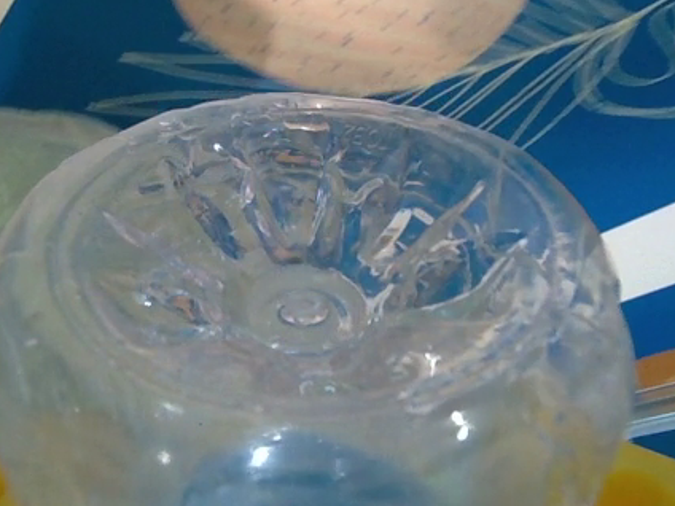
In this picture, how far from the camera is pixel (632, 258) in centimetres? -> about 52 cm
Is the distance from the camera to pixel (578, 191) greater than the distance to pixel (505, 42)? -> yes
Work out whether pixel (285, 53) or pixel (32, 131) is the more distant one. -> pixel (285, 53)
